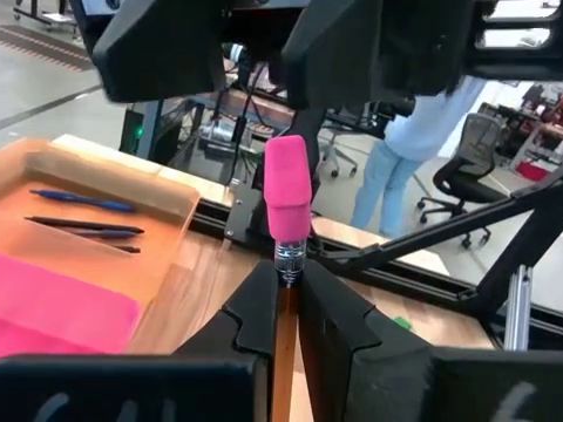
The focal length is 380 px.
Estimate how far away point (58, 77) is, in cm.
367.8
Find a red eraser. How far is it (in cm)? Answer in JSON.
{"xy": [287, 185], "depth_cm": 9.2}
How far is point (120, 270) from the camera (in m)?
0.40
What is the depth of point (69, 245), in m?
0.39
